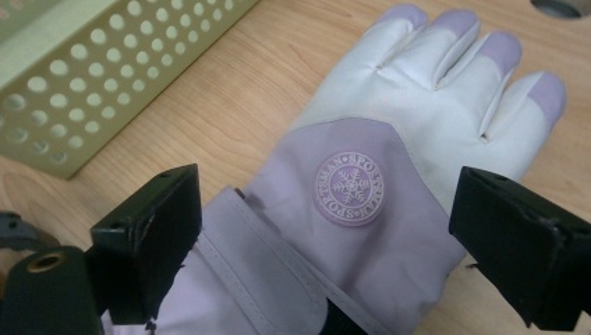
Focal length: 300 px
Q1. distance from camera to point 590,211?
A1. Around 17.8 cm.

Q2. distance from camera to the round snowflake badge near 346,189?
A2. Around 11.9 cm.

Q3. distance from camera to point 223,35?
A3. Around 27.6 cm.

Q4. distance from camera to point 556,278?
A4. Around 6.0 cm.

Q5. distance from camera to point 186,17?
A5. Around 23.2 cm.

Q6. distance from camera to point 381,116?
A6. Around 13.3 cm.

